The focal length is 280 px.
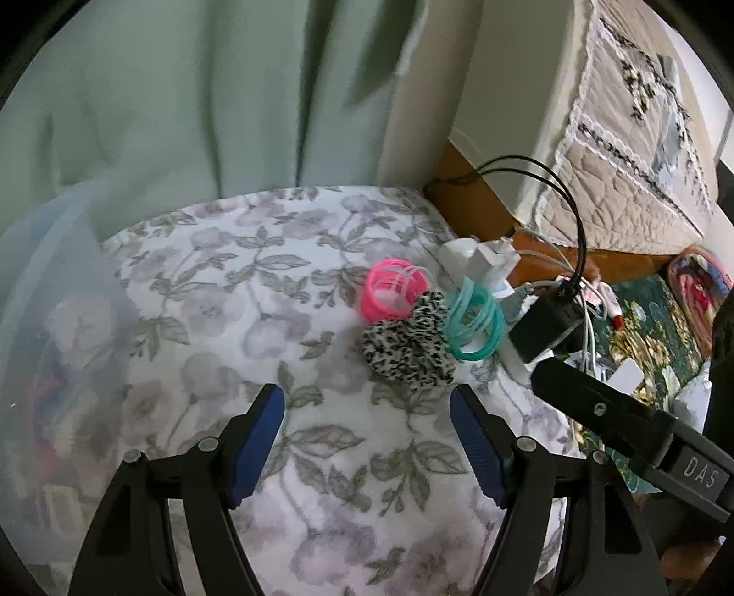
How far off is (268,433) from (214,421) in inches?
5.60

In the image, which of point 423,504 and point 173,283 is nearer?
point 423,504

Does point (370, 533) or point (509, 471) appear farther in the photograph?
point (370, 533)

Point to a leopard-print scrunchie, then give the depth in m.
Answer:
[408, 350], 0.228 m

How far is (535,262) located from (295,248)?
324 mm

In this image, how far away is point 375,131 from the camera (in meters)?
0.34

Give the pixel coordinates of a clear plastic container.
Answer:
(55, 321)

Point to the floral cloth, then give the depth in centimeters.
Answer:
(275, 284), 28.5 centimeters

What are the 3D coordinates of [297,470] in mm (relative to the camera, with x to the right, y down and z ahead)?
(-52, 118, 186)

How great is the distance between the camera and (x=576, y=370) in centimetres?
9.2

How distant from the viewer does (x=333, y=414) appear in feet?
0.71

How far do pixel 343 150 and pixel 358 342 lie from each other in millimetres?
271

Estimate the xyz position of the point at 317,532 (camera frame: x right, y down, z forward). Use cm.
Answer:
(-3.5, 15.9, 16.0)

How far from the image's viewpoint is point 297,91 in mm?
239

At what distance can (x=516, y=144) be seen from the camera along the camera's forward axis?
0.754 feet

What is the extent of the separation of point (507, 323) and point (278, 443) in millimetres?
237

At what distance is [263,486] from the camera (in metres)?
0.17

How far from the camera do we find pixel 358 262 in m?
0.32

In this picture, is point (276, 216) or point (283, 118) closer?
point (283, 118)

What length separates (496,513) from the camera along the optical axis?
174 millimetres

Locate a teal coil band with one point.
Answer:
(472,321)

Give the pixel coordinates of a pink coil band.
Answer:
(390,288)
